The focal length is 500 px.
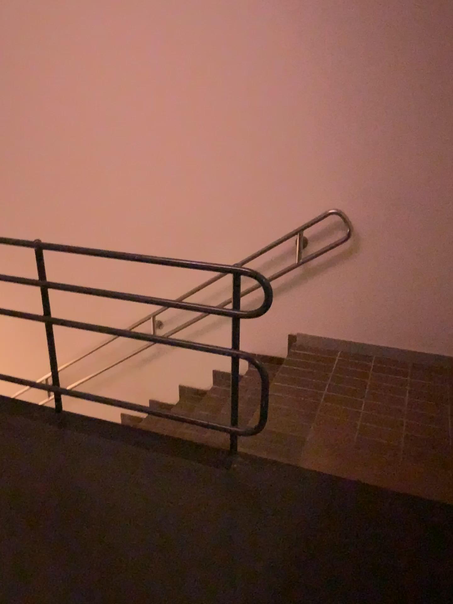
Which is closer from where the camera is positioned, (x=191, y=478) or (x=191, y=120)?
(x=191, y=478)

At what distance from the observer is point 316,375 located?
293 centimetres

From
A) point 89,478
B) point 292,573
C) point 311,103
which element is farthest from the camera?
point 311,103

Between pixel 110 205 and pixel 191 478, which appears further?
pixel 110 205

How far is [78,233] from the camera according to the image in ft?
11.9

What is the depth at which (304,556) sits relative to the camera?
1743mm

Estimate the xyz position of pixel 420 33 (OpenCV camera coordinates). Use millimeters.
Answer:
(943, -1272, 2436)

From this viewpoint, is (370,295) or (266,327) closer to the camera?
(370,295)

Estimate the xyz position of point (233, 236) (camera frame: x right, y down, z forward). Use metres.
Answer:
(0.05, -0.38, 3.18)

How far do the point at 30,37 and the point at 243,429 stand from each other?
9.11 ft

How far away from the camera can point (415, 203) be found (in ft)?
8.90

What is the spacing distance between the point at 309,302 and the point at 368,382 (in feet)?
2.05

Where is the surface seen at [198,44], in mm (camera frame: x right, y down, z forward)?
(-155, -1415, 2838)

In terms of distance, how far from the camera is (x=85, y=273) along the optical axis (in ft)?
11.7

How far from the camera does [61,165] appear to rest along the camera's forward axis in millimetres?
3445

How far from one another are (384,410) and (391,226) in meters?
1.01

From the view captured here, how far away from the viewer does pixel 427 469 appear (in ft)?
7.08

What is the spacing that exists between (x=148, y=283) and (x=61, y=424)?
1.35 meters

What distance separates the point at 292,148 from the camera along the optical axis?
9.34 ft

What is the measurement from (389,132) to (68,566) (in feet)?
8.02

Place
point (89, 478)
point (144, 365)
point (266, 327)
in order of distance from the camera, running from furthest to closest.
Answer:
point (144, 365) → point (266, 327) → point (89, 478)

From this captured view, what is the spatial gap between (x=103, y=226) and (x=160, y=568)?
2385 millimetres

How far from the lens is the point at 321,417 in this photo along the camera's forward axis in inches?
99.3
